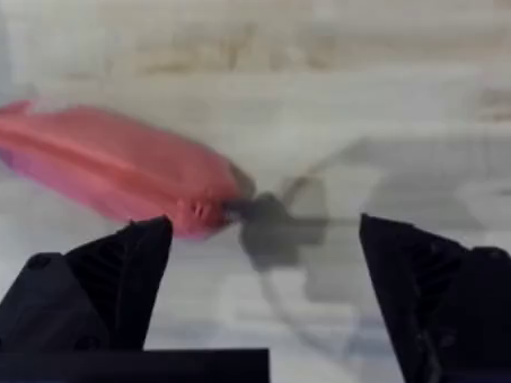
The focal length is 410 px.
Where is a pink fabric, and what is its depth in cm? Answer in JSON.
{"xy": [143, 175], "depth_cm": 29.2}
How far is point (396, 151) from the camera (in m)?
0.34
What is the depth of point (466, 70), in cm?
33.6
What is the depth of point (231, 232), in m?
0.37
